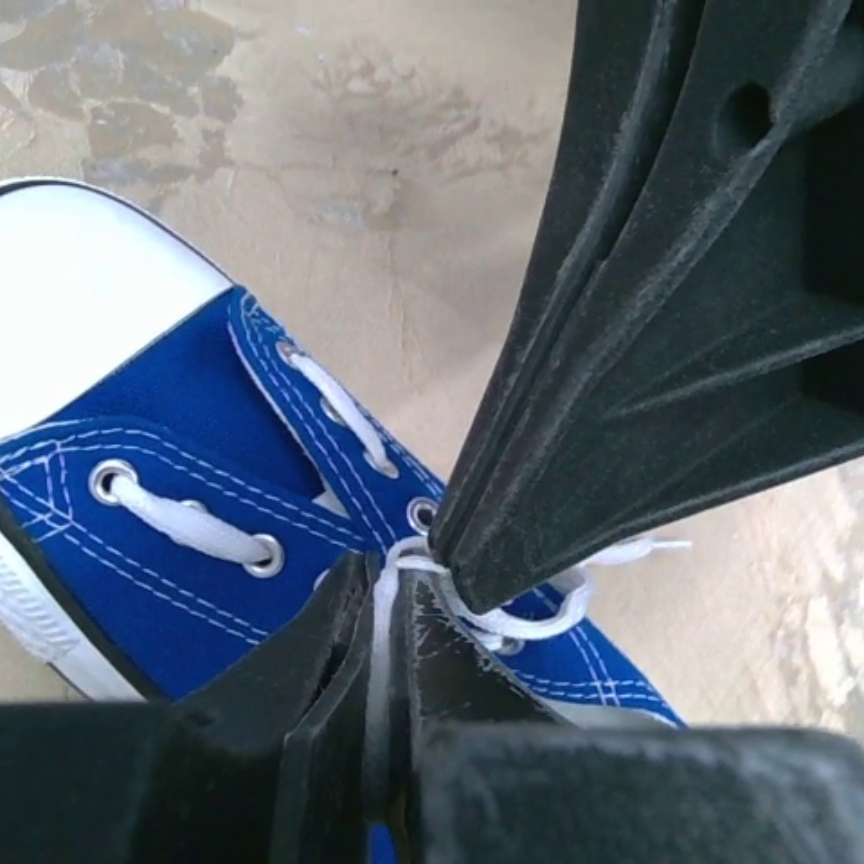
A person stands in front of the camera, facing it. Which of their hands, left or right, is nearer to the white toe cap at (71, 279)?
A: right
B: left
A
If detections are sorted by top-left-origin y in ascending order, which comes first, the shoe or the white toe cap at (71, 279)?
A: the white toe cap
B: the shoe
A
